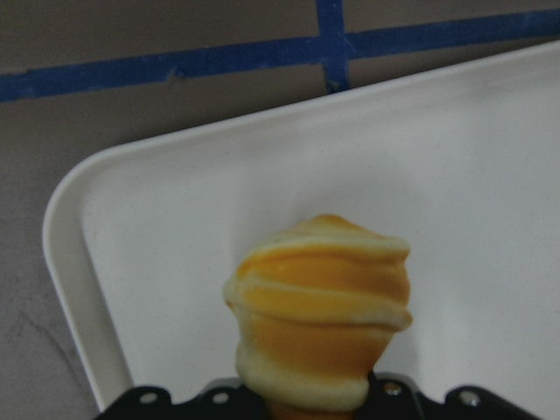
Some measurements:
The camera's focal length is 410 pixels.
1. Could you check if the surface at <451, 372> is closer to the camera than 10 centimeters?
no
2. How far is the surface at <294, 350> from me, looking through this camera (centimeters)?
Around 12.5 centimeters.
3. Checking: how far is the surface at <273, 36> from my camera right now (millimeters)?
Estimated at 152 millimeters.
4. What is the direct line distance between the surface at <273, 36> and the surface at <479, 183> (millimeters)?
They're about 102 millimeters apart.
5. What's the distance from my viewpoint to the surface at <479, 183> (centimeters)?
16.9 centimeters.
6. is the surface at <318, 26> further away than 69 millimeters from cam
yes
